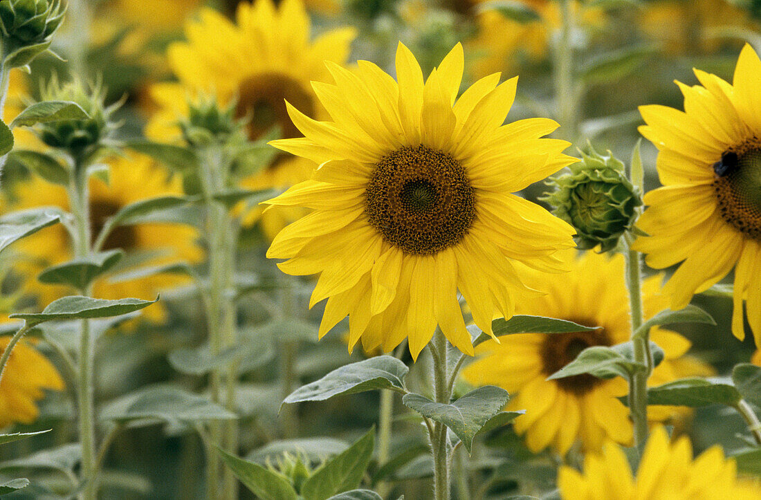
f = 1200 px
What's the out-of-focus yellow blossom at [555, 350]'s width? Answer in a sentence.

Width-wise, the out-of-focus yellow blossom at [555, 350] comes in at 13.7 centimeters.

How wide is the sunflower center disc at [420, 200], for grasping purposes? Answer in a sentence.

The span of the sunflower center disc at [420, 200] from edge to edge is 6.0 centimeters.

How wide is the small sunflower bloom at [418, 201] from the gripper's point of view? Answer in a sentence.

Side to side, the width of the small sunflower bloom at [418, 201] is about 17.3 centimeters.

Of the green stem at [639, 350] and the out-of-focus yellow blossom at [555, 350], which has the smaller depth? Answer in a sentence.

Between the green stem at [639, 350] and the out-of-focus yellow blossom at [555, 350], the one more in the foreground is the green stem.

Distance of the green leaf at [84, 309] from the lens? Answer in a sentence.

In camera coordinates, the green leaf at [84, 309] has a depth of 62.0 centimeters.

